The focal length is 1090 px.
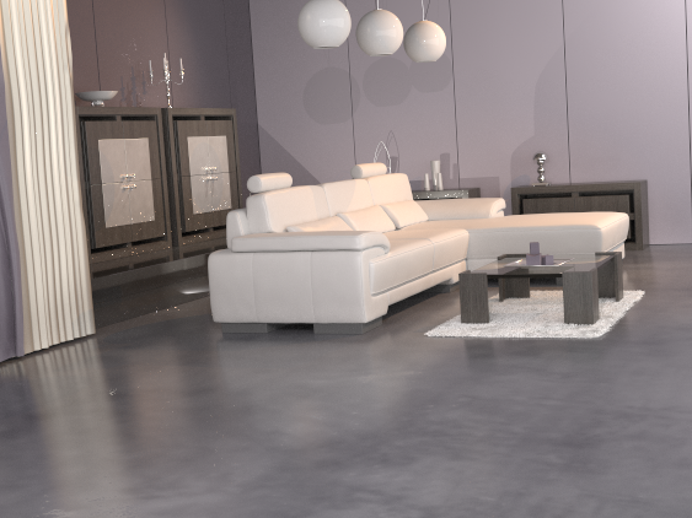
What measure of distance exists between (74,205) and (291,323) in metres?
1.39

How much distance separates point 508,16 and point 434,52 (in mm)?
1978

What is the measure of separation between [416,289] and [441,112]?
3728 mm

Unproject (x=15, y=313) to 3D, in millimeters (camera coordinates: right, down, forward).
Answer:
(-1631, 270, 5372)

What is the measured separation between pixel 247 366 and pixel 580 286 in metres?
1.74

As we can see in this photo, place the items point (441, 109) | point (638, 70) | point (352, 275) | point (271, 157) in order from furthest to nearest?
1. point (271, 157)
2. point (441, 109)
3. point (638, 70)
4. point (352, 275)

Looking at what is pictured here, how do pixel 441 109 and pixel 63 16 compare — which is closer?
pixel 63 16

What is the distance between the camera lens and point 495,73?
954 cm

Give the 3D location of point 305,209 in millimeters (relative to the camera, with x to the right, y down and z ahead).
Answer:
(-244, -299, 6536)

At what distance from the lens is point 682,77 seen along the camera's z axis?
8925mm

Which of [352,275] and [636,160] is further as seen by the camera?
[636,160]

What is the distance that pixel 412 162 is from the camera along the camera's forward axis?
9.94 metres

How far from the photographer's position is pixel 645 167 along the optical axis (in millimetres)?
9128

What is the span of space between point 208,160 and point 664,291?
3.96 metres

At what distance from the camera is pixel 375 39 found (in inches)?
271

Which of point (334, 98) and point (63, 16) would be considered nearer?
point (63, 16)

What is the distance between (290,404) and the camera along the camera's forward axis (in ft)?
13.9

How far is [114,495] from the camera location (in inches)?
127

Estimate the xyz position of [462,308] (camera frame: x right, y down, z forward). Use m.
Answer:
(0.62, 0.26, 5.77)

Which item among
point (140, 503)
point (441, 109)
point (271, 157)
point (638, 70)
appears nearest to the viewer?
point (140, 503)

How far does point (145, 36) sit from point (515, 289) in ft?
13.1

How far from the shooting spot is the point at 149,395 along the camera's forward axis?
4563 mm

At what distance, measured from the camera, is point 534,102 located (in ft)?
31.0
